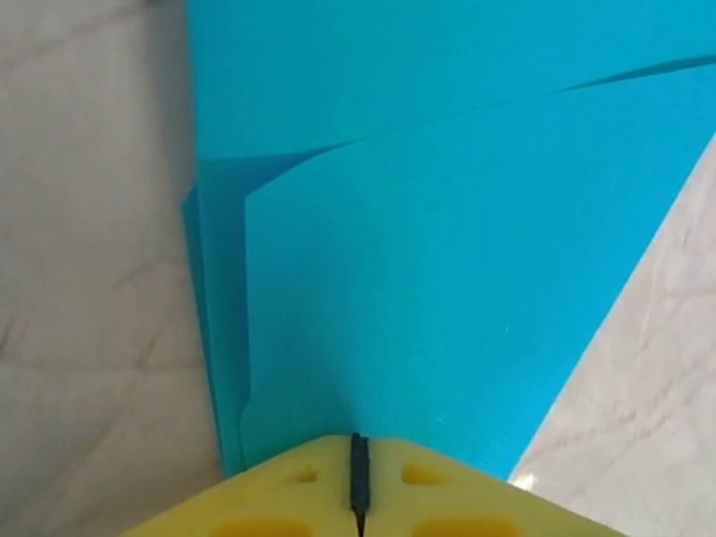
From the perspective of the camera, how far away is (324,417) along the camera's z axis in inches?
3.62

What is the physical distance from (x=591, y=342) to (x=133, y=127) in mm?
80

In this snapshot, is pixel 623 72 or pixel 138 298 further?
pixel 623 72

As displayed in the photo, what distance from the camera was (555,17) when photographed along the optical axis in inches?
3.63

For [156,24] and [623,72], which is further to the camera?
[623,72]

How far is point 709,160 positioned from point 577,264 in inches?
1.39

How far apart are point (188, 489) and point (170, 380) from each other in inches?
0.58

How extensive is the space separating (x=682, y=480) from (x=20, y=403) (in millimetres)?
121

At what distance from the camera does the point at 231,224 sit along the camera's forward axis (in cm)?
8.0

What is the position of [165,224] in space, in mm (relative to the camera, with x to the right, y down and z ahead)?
(-21, -5, 77)

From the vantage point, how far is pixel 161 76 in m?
0.072

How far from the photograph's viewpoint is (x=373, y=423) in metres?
0.096

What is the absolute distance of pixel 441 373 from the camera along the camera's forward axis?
9.8cm

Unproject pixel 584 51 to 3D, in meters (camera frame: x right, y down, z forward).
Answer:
(0.032, -0.030, 0.096)

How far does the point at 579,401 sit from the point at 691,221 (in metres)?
0.037

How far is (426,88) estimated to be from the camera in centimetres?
8.5

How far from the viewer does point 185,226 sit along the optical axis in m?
0.078

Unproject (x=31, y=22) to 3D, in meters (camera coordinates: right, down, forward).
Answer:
(-0.031, -0.024, 0.065)

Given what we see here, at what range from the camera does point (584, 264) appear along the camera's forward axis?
4.22 inches

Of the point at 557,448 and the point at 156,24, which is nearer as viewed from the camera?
the point at 156,24

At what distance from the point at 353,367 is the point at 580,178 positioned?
43 millimetres
